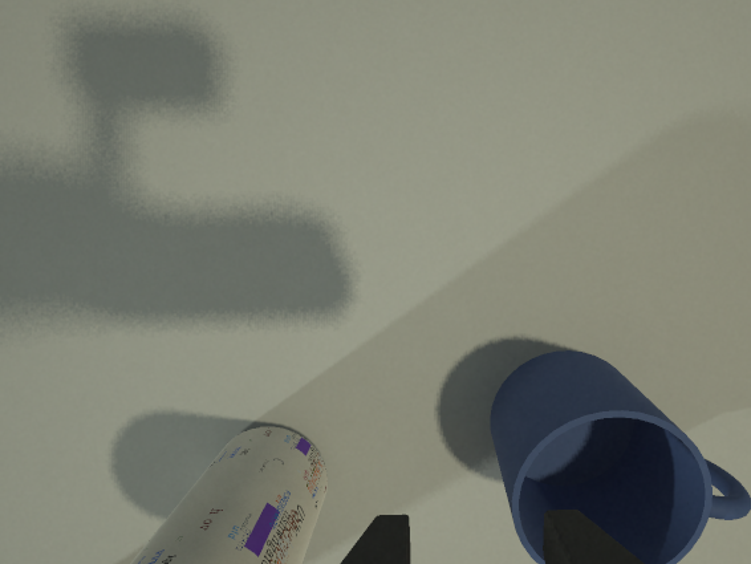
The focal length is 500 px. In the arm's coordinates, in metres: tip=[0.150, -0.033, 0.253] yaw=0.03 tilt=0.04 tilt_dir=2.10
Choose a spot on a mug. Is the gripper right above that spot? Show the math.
Mug: at (604, 459)
Where the gripper would land: (448, 325)
Error right in the picture: about 0.089 m
Error up in the picture: about -0.081 m
Picture right, in the arm's axes = (cos(yaw), sin(yaw)) = (cos(0.03), sin(0.03)) = (1.000, 0.030)
Picture up, in the arm's axes = (-sin(yaw), cos(yaw)) = (-0.030, 1.000)
Move = error right * picture right + error up * picture up = 0.089 * (1.000, 0.030) + (-0.081) * (-0.030, 1.000) = (0.091, -0.078) m
Target = tip + move = (0.150, -0.033) + (0.091, -0.078) = (0.241, -0.111) m
Distance to move = sqrt(0.091^2 + (-0.078)^2) = 0.120 m
Lined up (within 0.02 m)? 0.120 >= 0.02, so no
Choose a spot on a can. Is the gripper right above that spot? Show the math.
Can: at (230, 536)
Where the gripper would land: (448, 325)
Error right in the picture: about -0.092 m
Error up in the picture: about -0.058 m
Picture right, in the arm's axes = (cos(yaw), sin(yaw)) = (cos(0.03), sin(0.03)) = (1.000, 0.030)
Picture up, in the arm's axes = (-sin(yaw), cos(yaw)) = (-0.030, 1.000)
Move = error right * picture right + error up * picture up = -0.092 * (1.000, 0.030) + (-0.058) * (-0.030, 1.000) = (-0.090, -0.061) m
Target = tip + move = (0.150, -0.033) + (-0.090, -0.061) = (0.060, -0.094) m
Distance to move = sqrt((-0.090)^2 + (-0.061)^2) = 0.109 m
Lined up (within 0.02 m)? 0.109 >= 0.02, so no
